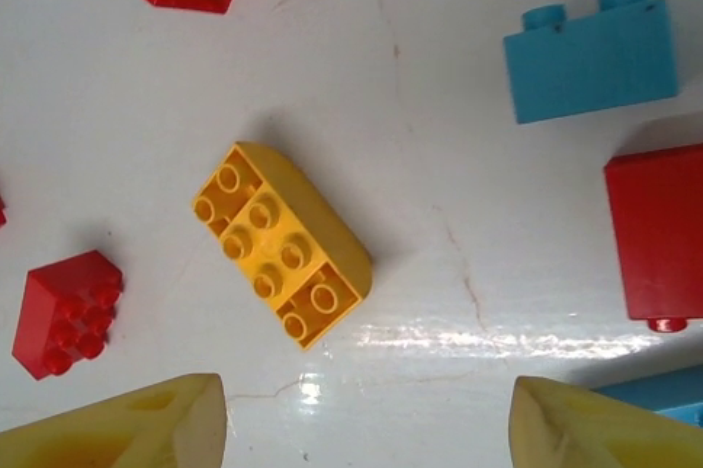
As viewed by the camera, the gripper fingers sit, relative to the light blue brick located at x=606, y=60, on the left.
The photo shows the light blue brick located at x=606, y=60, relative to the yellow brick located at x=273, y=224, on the right.
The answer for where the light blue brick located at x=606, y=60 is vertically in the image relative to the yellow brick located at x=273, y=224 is up.
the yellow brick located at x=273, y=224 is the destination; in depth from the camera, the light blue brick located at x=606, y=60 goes farther
